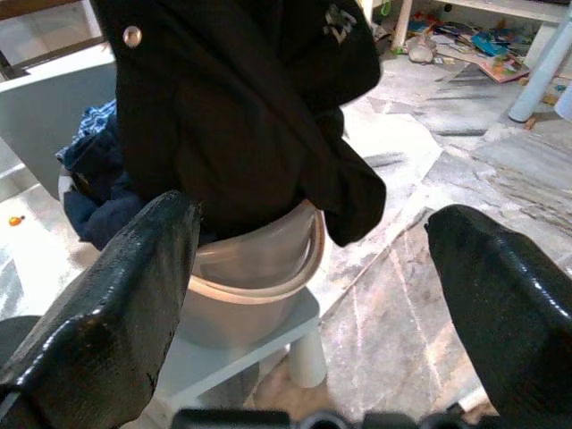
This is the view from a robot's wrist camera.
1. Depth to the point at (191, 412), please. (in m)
0.052
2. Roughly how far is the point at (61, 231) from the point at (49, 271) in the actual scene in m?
0.140
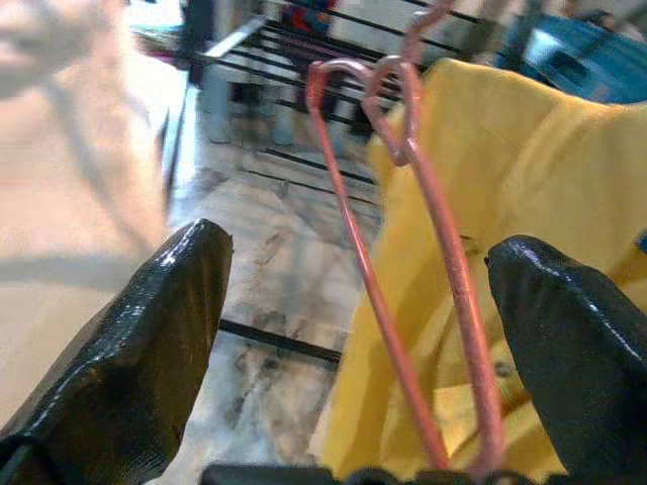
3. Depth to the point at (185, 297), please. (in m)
0.073
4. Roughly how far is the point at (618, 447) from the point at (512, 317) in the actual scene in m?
0.033
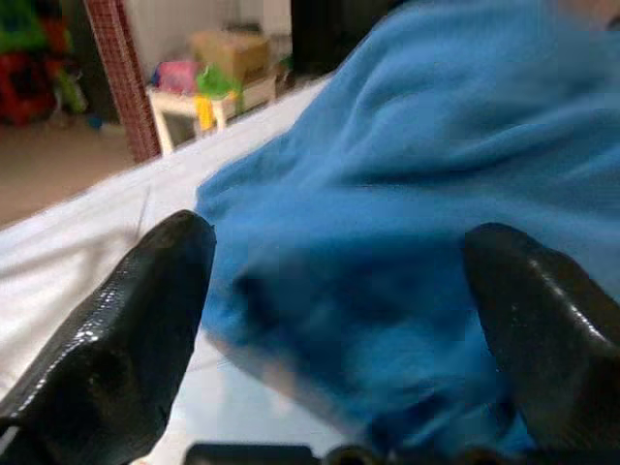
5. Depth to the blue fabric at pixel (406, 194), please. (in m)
0.109
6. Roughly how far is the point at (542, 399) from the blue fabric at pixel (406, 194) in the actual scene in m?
0.057
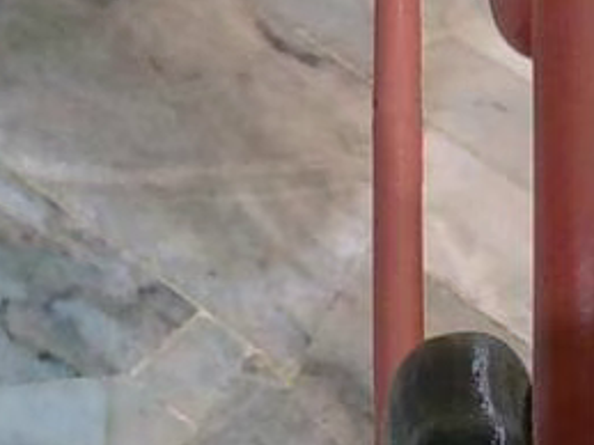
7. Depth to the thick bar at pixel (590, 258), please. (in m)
0.060
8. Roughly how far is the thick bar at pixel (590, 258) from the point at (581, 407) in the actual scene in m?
0.010
